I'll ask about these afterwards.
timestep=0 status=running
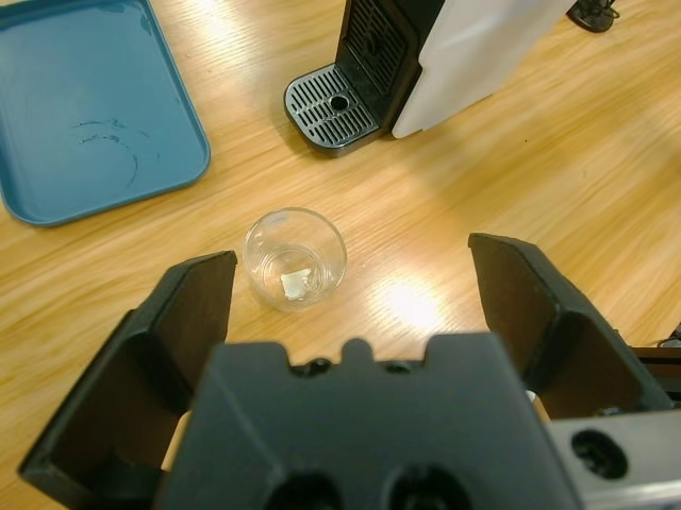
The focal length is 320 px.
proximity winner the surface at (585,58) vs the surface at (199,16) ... The surface at (199,16).
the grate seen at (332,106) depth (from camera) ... 319 millimeters.
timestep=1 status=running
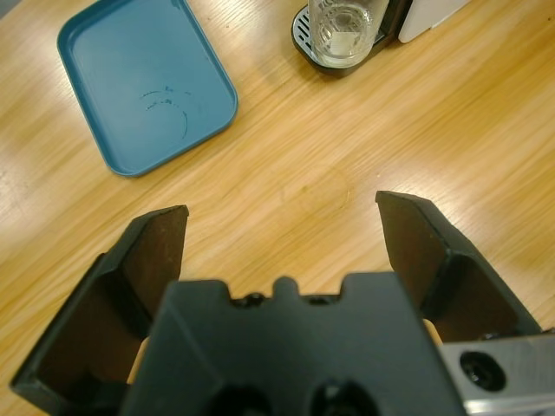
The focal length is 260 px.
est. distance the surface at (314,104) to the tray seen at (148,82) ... 201 millimeters.
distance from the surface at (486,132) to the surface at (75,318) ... 360 millimeters.
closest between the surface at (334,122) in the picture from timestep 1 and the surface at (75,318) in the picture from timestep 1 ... The surface at (75,318) in the picture from timestep 1.
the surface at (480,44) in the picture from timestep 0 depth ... 261 millimeters.
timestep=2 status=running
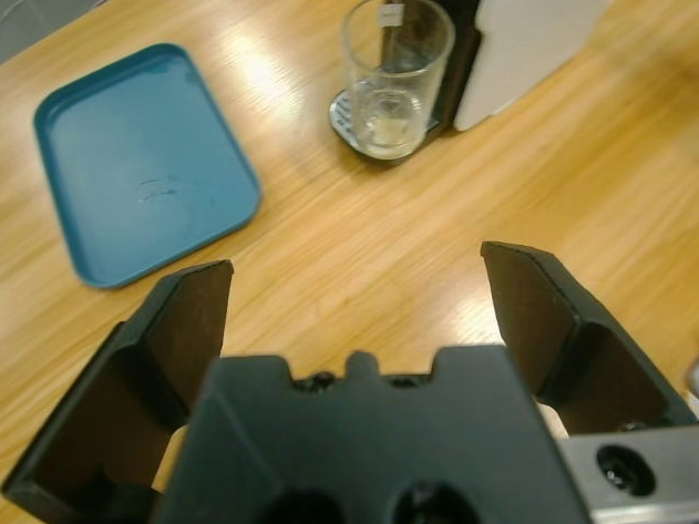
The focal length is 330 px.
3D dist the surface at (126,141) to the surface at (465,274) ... 345 millimeters.
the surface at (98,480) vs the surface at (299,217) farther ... The surface at (299,217).
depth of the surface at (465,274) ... 275 millimeters.
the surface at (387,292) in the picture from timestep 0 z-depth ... 317 millimeters.
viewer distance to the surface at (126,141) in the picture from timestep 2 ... 334 millimeters.
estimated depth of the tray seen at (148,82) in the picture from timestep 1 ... 309 millimeters.
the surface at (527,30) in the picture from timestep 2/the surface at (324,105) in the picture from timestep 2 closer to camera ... The surface at (527,30) in the picture from timestep 2.
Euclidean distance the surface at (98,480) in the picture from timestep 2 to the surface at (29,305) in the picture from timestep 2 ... 314 millimeters.
